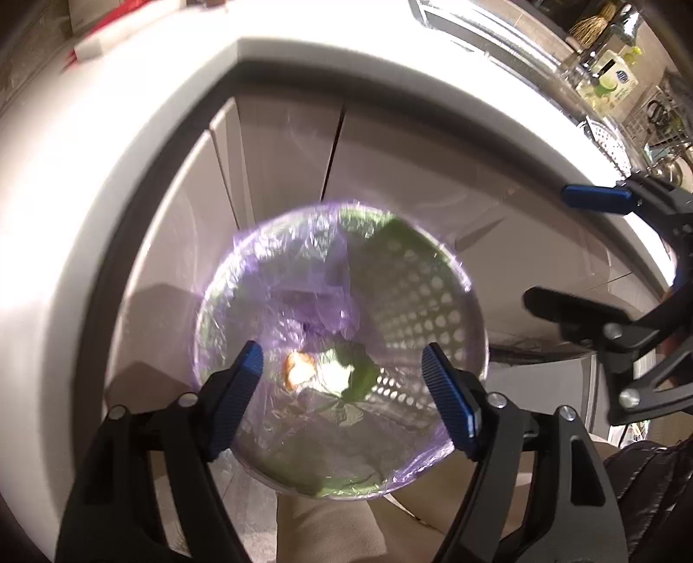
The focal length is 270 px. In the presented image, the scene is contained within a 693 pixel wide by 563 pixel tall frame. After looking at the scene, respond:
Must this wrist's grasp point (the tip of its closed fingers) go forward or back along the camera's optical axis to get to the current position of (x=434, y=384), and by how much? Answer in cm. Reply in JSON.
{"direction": "back", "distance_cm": 3.4}

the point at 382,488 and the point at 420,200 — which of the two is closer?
the point at 382,488

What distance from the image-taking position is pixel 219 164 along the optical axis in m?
0.171

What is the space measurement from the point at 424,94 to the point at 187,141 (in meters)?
0.140

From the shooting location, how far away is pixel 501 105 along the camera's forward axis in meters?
0.118

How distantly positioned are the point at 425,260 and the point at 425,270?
0.012 meters

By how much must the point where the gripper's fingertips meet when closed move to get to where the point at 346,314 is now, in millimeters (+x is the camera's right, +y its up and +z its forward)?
(7, -10, 238)

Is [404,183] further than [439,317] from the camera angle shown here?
No

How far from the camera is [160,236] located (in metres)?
0.120

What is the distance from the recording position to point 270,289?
0.810 feet

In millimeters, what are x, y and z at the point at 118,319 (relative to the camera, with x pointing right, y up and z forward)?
(-107, -18, 94)

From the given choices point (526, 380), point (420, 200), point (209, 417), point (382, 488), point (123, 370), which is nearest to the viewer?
point (209, 417)

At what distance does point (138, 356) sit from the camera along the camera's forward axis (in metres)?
0.113

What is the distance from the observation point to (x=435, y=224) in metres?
0.269

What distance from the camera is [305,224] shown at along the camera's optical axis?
0.228 meters

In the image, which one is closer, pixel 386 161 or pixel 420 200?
pixel 386 161

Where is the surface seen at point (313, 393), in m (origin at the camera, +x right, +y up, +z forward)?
(-0.047, -0.186, 0.418)

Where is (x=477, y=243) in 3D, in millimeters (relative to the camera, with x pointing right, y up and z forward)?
(158, 45, 281)

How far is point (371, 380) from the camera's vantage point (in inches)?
16.42

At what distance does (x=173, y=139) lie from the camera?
0.310 feet

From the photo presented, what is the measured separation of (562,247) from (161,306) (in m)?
0.387

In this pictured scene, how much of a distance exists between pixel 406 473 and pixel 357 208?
24.9cm

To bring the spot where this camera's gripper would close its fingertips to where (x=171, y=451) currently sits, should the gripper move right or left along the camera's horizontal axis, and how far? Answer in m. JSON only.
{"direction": "left", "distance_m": 0.043}

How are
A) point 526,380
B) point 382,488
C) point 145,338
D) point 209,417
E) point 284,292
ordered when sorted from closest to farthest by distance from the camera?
1. point 209,417
2. point 145,338
3. point 382,488
4. point 284,292
5. point 526,380

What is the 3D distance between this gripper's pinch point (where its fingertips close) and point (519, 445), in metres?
0.095

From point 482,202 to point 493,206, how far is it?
0.013m

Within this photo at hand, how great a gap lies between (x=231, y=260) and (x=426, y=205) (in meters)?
0.186
